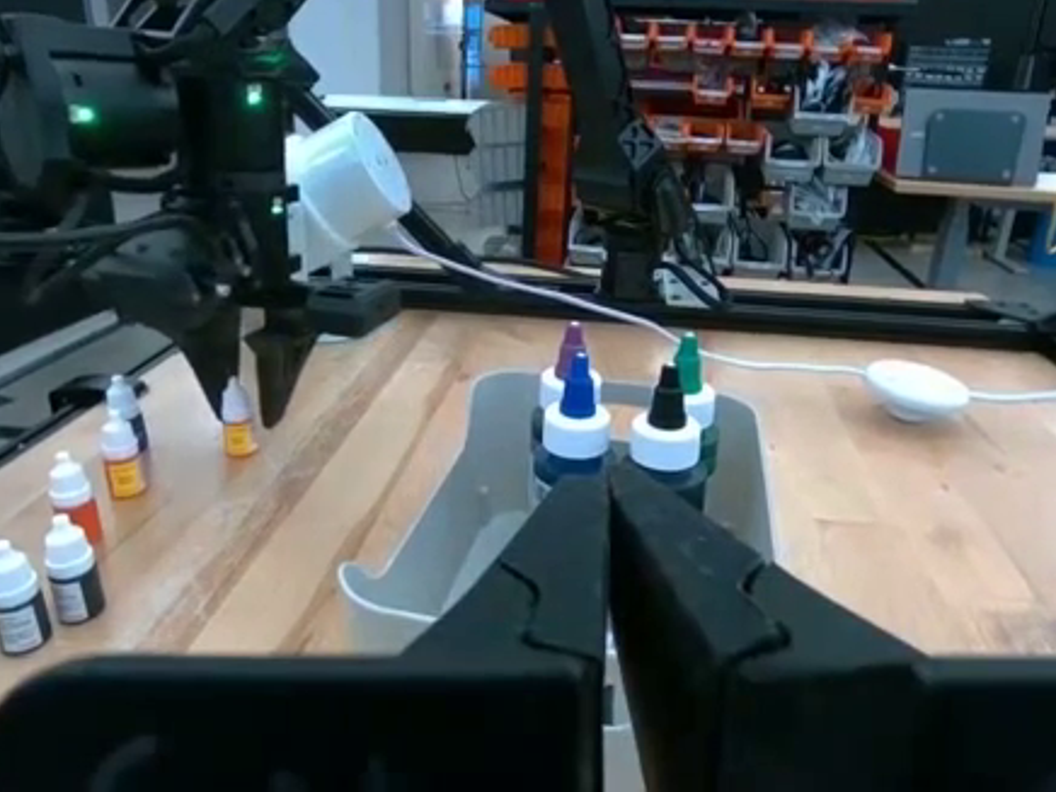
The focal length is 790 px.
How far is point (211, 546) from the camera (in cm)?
39.3
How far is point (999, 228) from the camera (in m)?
3.383
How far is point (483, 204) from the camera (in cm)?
270.1
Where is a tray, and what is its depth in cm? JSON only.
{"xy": [471, 517], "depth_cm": 38.5}
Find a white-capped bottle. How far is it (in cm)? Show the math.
Location: (20, 611)
Edge pixels: (2, 542), (29, 652)
Apparent size = √((29 - 2)² + (652 - 542)²) = 113 px
Physical size ≈ 4.7 cm
Distance = focal length · physical size / apparent size = 790 · 4.7 / 113 = 32.9 cm
